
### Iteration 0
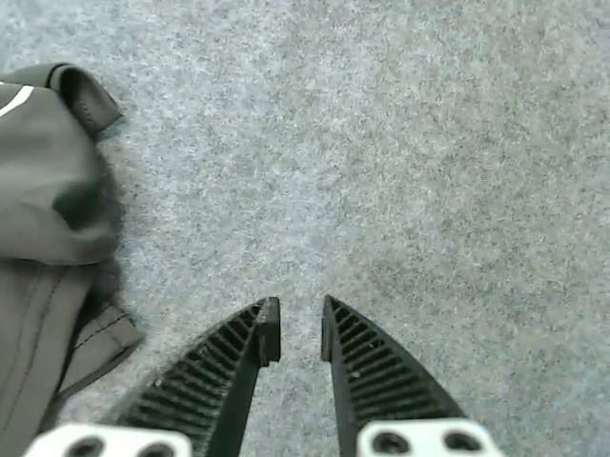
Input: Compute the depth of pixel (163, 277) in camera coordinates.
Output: 0.181 m
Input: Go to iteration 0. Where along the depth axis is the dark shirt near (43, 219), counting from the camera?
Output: 0.145 m

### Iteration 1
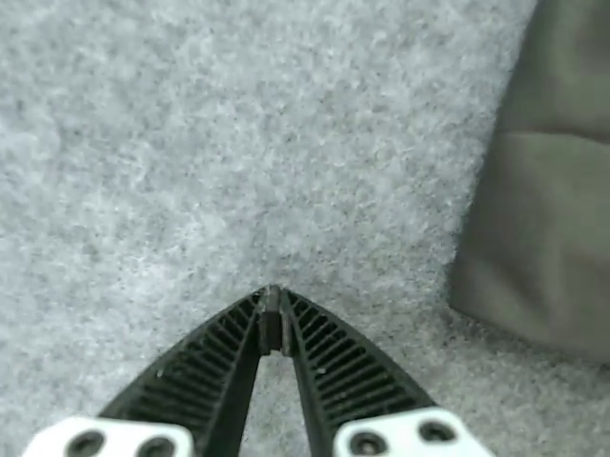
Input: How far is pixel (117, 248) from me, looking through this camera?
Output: 0.116 m
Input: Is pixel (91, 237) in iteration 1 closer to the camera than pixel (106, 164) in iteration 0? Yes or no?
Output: yes
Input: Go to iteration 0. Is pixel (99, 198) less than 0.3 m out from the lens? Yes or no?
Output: yes
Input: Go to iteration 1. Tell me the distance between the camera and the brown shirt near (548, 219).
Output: 0.106 m
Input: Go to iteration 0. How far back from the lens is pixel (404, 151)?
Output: 0.191 m
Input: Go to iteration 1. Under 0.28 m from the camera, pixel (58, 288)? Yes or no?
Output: yes
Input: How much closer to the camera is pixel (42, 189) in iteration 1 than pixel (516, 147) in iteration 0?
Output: 0.083 m
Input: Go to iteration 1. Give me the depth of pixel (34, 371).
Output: 0.123 m
